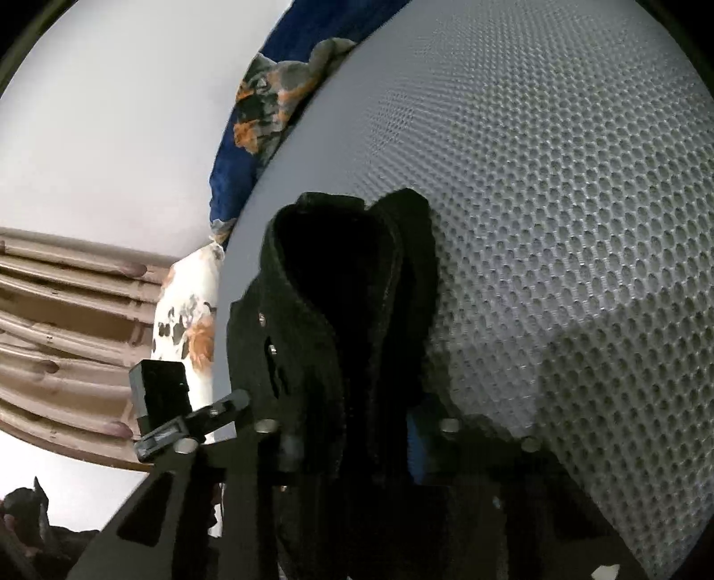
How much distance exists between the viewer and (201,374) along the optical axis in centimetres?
66.9

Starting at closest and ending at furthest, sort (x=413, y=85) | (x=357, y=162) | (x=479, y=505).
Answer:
(x=479, y=505)
(x=413, y=85)
(x=357, y=162)

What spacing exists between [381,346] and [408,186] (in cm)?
9.6

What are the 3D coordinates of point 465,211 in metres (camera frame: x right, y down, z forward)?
(0.048, -0.041, 0.110)

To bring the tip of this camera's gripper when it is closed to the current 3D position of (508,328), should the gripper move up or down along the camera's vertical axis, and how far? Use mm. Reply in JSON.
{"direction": "up", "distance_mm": 28}

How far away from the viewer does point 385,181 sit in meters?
0.16

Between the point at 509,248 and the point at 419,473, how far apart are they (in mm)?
82

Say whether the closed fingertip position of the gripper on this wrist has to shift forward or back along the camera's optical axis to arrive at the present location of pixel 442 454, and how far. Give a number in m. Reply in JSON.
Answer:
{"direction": "back", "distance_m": 0.067}

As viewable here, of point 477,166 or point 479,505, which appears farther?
point 477,166

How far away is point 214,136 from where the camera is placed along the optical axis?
0.49 metres

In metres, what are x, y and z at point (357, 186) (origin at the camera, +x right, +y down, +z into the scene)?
(0.002, -0.085, 0.186)

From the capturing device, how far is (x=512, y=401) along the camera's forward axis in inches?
3.17

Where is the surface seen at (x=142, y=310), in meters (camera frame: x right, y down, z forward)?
(-0.889, 0.026, 0.905)

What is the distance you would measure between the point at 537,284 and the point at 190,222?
3.294ft

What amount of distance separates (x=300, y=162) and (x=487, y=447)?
34.7 cm

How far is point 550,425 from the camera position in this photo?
2.61 inches

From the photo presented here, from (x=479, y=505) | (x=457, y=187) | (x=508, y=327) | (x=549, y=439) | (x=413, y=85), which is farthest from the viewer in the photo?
(x=413, y=85)

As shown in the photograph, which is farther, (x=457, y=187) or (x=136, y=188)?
(x=136, y=188)

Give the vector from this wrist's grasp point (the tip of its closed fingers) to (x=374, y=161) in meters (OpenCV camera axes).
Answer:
(0.013, -0.135, 0.044)

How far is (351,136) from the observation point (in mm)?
208

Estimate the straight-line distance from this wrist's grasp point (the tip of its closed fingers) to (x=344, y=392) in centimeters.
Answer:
4.0

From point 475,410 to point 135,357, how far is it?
1226 mm

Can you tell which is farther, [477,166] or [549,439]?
[477,166]

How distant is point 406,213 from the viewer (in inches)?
4.87

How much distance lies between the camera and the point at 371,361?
9.3 centimetres

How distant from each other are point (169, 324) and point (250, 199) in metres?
0.53

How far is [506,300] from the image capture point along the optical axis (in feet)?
0.29
